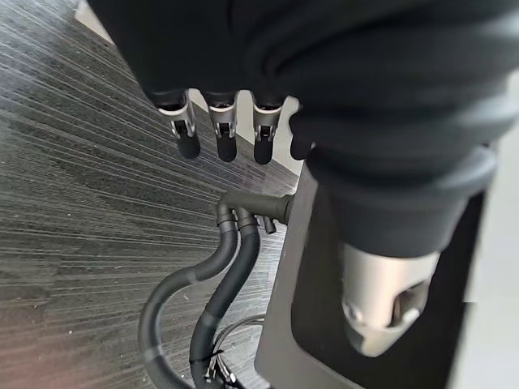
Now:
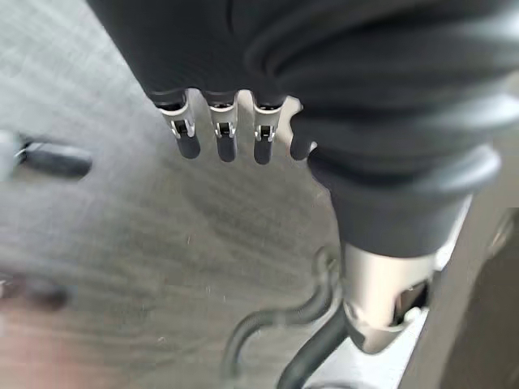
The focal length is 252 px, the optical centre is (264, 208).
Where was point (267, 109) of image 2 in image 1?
on the gripper
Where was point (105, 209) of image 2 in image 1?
out of view
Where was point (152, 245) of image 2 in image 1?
[30, 210]
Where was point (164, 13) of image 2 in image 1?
on the gripper
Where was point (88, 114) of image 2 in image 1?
out of view
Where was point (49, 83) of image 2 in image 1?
out of view
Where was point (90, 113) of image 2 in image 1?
out of view
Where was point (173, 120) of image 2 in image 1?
on the gripper
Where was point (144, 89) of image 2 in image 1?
on the gripper
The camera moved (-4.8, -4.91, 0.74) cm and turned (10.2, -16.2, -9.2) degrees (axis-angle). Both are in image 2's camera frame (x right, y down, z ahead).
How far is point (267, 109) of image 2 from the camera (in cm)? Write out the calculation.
In image 1: it moves with the camera, so can't triangulate
Estimated depth ≈ 14.0 cm
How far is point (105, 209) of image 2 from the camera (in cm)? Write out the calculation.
In image 1: out of view, so can't triangulate
Estimated depth ≈ 59.0 cm
